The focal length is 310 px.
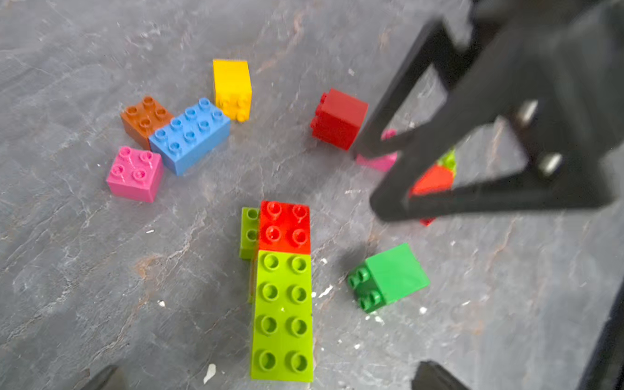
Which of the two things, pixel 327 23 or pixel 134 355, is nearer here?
pixel 134 355

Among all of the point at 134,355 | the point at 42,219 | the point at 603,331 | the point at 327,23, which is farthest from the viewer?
the point at 327,23

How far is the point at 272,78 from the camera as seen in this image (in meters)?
0.34

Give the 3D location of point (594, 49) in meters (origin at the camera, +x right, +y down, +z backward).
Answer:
(0.081, -0.040, -0.107)

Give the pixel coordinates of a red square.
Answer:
[285, 229]

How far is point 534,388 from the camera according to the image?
249mm

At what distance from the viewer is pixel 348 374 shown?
21.4 cm

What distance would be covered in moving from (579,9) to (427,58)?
0.09 meters

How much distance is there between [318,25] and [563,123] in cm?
34.7

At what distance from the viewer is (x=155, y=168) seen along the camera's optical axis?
0.744ft

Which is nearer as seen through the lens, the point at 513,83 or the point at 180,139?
the point at 513,83

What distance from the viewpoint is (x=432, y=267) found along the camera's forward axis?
0.909 feet

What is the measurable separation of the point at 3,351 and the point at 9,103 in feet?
0.63

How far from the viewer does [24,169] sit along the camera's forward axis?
0.21 m

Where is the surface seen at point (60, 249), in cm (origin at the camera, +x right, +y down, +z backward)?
(-17.7, 3.6, -19.6)

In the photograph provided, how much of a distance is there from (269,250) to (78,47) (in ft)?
0.94

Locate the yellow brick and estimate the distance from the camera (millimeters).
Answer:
(232, 88), 272 millimeters

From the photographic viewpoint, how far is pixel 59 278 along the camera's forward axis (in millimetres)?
187

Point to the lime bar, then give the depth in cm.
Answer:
(281, 319), 16.2 cm

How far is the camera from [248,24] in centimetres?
37.2
